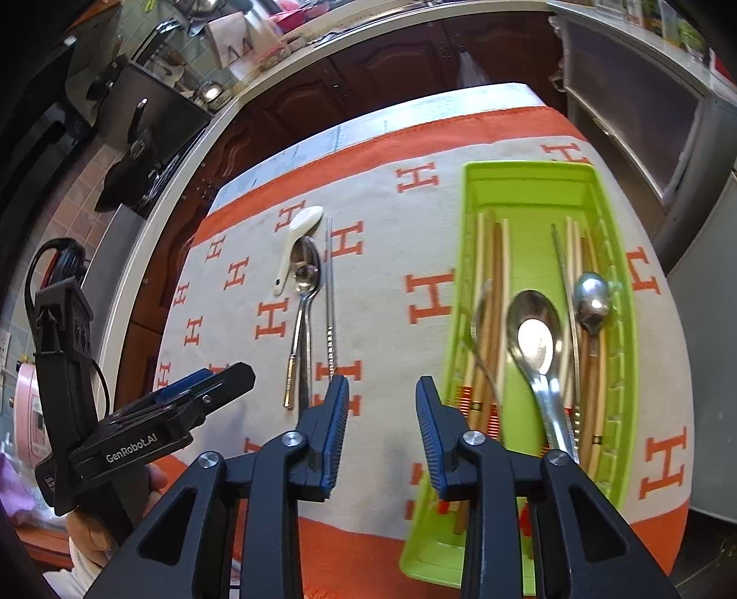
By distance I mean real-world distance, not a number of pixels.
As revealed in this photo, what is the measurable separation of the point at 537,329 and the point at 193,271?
1.710 ft

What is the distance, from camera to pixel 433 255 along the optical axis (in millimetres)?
238

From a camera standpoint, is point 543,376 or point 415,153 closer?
point 543,376

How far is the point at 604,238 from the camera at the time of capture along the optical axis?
15.6 centimetres

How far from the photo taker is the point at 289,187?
1.257 feet

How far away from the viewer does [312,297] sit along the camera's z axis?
0.894 feet

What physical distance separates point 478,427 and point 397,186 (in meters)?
0.25

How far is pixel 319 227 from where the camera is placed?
0.31m

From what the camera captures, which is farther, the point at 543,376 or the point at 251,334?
the point at 251,334

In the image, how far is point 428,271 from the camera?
0.767 ft

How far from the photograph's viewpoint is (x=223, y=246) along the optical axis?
0.40 m

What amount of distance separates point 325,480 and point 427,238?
0.22m

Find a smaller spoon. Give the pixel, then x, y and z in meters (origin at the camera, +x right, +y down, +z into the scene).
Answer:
[591,300], at (0.146, -0.011, 0.156)

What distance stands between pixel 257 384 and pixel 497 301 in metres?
0.24

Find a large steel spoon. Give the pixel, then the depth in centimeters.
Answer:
(536, 341), 17.2 centimeters

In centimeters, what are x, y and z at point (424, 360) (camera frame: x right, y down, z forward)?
(3.3, 3.3, 20.7)

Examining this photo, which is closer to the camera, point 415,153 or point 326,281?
point 326,281

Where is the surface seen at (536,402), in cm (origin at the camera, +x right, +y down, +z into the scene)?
(10.1, 5.5, 15.7)

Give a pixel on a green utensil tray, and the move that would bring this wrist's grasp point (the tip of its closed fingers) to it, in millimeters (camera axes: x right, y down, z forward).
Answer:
[619, 295], offset (153, -50, 5)

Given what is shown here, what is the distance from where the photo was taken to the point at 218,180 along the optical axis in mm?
651
